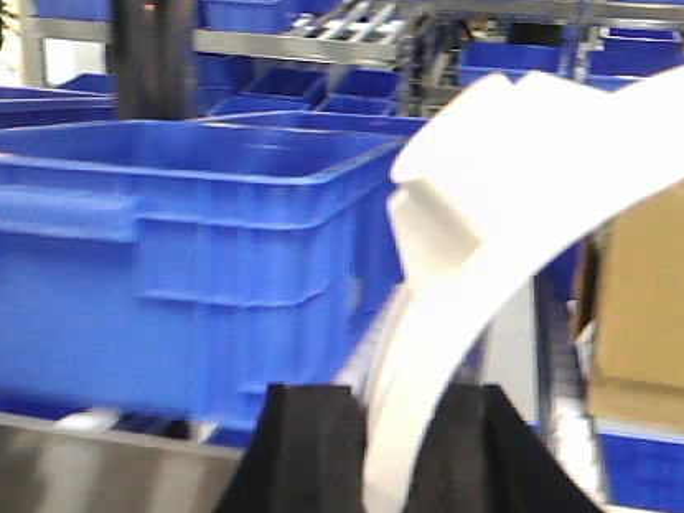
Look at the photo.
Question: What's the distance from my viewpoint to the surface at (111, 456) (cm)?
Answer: 50.2 centimeters

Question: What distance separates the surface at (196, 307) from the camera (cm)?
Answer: 53.2 centimeters

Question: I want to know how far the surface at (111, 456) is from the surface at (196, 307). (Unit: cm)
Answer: 10.2 centimeters

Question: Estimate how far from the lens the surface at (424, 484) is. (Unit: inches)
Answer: 3.8 inches

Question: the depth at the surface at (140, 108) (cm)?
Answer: 101.7 centimeters

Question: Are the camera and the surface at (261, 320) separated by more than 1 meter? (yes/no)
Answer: no

